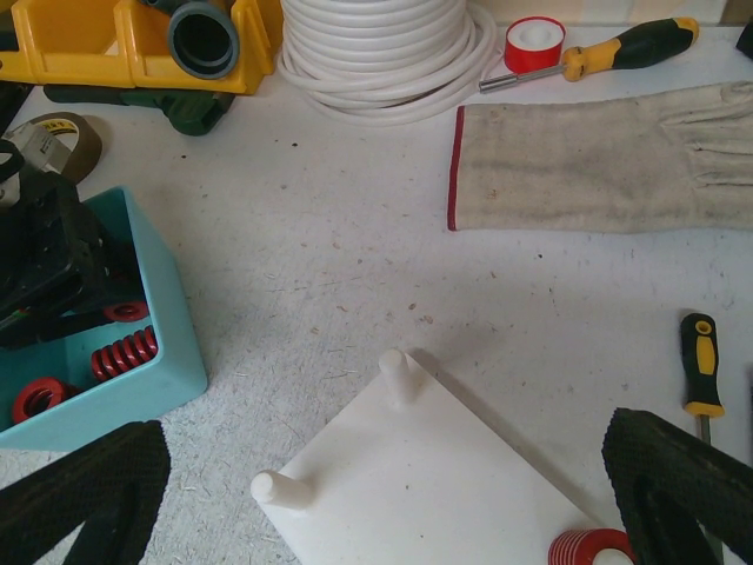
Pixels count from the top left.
Looking down the gripper's axis, the fingertips are behind the teal bin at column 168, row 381 by 13.6 centimeters.
The lateral and vertical move bringing the gripper in line with the screwdriver at column 647, row 44 is 22.0 centimeters right and 7.9 centimeters up.
The distance separating the large red spring at column 134, row 350 from the fingertips is 25.1 centimeters.
The side offset from the fingertips to the teal bin works out to 12.2 centimeters left.
Measured along the approach axis, the fingertips are short of the screwdriver at column 647, row 44 by 35.7 centimeters.
